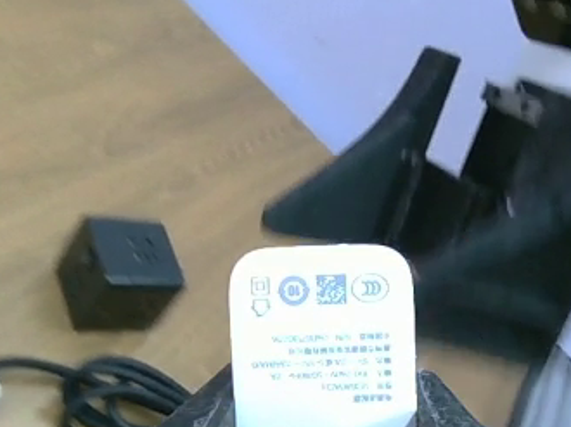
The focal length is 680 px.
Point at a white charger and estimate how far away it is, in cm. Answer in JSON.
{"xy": [322, 312], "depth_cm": 12.0}
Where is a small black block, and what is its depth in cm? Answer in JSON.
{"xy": [118, 268], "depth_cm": 43.5}
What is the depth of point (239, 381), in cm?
12.1
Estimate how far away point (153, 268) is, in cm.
45.4
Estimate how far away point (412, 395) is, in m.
0.121
